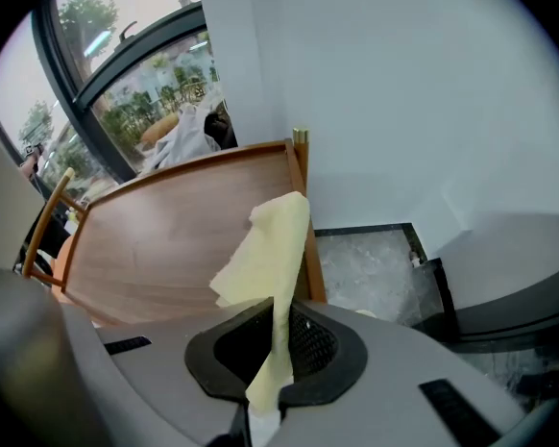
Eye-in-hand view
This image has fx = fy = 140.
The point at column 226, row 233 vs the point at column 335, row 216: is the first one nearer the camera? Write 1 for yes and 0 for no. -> 1
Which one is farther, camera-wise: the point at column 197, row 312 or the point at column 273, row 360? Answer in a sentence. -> Of the point at column 197, row 312 and the point at column 273, row 360, the one sitting further away is the point at column 197, row 312.
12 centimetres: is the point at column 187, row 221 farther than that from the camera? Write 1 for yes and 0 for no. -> 1
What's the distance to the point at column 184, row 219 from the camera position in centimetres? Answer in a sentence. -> In camera coordinates, the point at column 184, row 219 has a depth of 18.2 centimetres.
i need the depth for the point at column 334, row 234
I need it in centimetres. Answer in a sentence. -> Along the camera's viewing axis, the point at column 334, row 234 is 84.5 centimetres out.
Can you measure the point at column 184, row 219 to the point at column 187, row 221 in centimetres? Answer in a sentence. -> distance from the point at column 184, row 219 to the point at column 187, row 221 is roughly 0.8 centimetres
